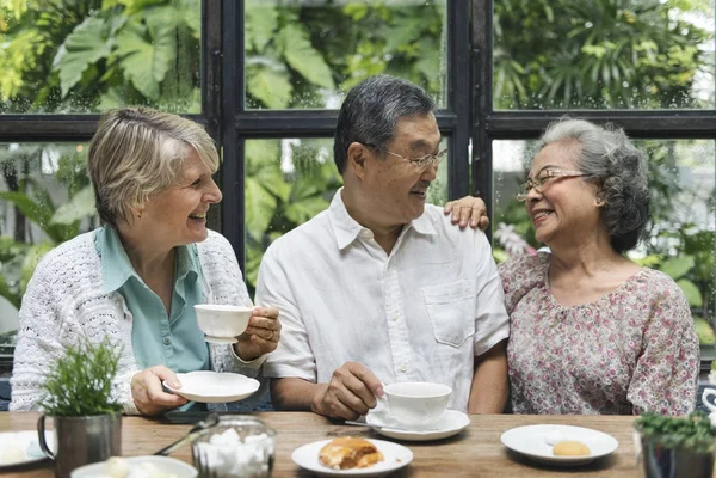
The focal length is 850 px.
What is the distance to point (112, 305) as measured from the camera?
2.05 m

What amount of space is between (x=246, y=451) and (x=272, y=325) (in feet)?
2.40

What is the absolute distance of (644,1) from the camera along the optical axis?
293cm

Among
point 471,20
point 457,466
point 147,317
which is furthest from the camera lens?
point 471,20

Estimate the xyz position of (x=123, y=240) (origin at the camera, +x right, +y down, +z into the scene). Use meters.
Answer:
(-0.61, 0.00, 2.22)

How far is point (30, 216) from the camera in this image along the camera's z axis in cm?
295

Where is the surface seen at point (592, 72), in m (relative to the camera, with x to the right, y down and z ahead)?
(0.80, -0.57, 2.92)

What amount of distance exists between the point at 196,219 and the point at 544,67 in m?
1.39

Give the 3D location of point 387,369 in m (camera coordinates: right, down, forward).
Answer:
(0.08, 0.36, 2.32)

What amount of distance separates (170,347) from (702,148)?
6.15 feet

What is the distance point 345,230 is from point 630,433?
3.19 ft

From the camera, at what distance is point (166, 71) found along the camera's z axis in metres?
2.92

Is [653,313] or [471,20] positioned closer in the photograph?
[653,313]

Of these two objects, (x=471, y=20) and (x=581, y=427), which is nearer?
(x=581, y=427)

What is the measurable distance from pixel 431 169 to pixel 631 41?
1.07m

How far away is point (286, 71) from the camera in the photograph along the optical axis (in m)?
2.92

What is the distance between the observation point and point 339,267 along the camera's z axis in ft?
7.76

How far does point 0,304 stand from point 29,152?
0.54 meters

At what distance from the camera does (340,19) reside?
293 cm

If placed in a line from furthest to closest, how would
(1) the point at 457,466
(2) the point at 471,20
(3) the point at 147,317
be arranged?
(2) the point at 471,20 → (3) the point at 147,317 → (1) the point at 457,466

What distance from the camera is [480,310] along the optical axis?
237cm

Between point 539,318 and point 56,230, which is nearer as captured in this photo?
point 539,318

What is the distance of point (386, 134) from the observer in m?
2.30
